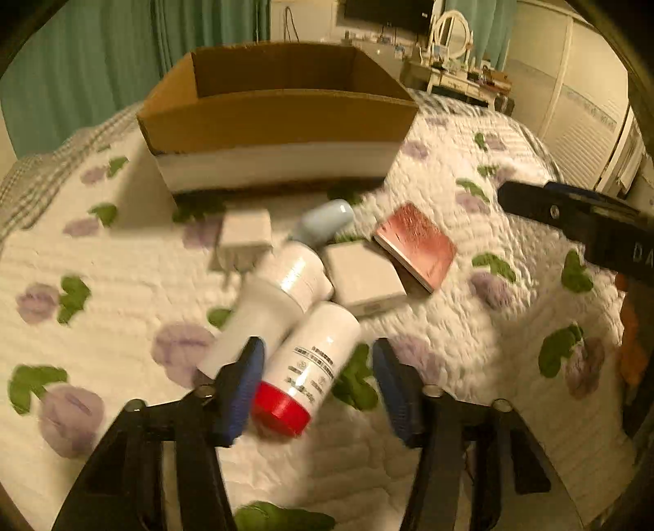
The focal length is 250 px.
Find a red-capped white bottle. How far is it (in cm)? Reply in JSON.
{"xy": [310, 367], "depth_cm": 11.9}
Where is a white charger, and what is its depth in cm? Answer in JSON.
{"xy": [245, 237], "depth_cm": 17.2}
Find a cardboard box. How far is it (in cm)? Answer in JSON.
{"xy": [278, 122], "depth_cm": 15.5}
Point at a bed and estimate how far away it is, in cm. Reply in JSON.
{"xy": [470, 326], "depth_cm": 16.4}
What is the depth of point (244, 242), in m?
0.166
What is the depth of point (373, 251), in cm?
18.5
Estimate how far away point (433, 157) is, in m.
0.284
